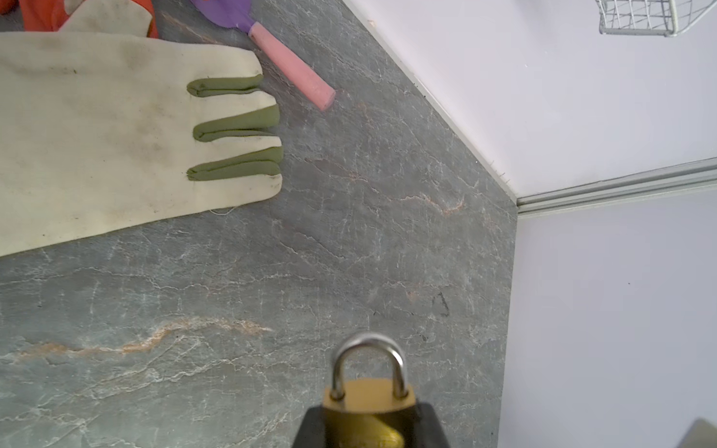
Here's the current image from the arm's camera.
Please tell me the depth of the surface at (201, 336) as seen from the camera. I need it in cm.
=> approx. 28.2 cm
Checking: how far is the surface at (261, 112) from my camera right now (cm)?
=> approx. 33.6 cm
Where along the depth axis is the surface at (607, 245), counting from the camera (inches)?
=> approx. 24.9 in
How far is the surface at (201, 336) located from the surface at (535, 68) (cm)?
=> approx. 56.5 cm
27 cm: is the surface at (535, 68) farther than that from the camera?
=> yes
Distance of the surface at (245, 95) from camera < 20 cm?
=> no
